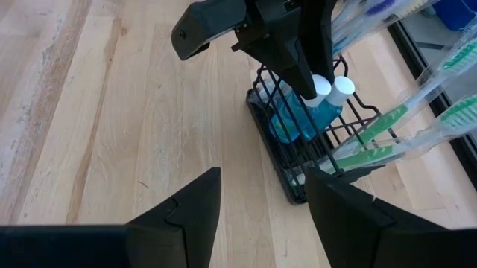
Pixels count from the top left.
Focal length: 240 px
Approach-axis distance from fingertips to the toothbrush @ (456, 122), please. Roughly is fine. 32mm more.
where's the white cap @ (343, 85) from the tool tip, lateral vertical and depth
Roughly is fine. Approximately 88mm to the right, 20mm up and 133mm forward.
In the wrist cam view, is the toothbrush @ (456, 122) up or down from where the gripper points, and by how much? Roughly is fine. 15mm up.
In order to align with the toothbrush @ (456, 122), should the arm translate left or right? Right for the toothbrush @ (456, 122).
